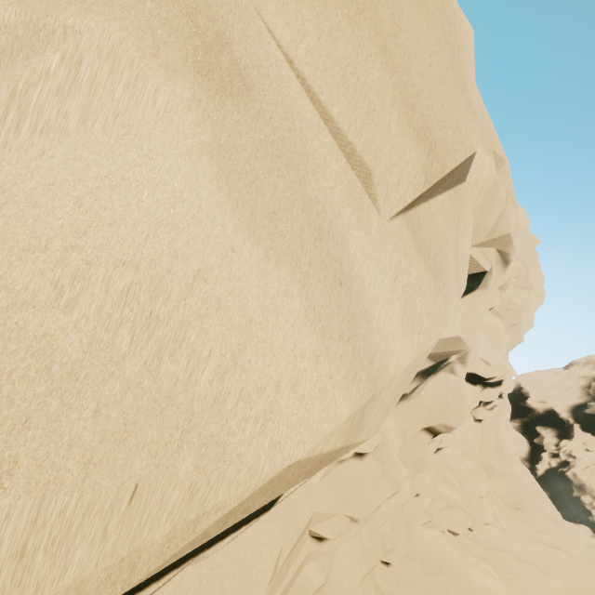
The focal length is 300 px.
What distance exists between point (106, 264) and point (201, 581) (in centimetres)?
374

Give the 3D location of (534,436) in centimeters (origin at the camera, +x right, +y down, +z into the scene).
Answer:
(5960, 3501, 7494)

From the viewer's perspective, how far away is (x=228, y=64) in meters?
1.36

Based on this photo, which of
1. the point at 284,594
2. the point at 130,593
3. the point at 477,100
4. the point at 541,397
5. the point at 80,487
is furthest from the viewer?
the point at 541,397

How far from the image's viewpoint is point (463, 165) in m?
2.45

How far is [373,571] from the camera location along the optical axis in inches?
358

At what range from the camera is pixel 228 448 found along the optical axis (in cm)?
116

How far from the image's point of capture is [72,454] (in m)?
0.93

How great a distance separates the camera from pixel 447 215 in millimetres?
2553

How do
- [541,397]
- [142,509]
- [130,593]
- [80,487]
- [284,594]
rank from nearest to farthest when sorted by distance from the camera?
[80,487] < [142,509] < [130,593] < [284,594] < [541,397]

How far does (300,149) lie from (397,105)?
87 cm

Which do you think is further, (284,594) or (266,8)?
(284,594)

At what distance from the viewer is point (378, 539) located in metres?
8.76

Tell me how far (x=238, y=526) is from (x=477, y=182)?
5.22 m

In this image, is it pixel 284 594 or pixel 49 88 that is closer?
pixel 49 88

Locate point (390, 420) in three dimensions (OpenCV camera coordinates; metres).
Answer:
(2.05, 2.70, 6.53)

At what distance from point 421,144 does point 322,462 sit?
6.82ft

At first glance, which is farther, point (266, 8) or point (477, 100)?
point (477, 100)

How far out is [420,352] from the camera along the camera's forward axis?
192 centimetres

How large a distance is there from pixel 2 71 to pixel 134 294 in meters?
0.94

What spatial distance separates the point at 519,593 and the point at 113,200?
66.7ft

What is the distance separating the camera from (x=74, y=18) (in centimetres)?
106

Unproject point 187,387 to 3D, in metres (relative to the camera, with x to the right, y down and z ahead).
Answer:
(-0.41, 0.34, 1.11)
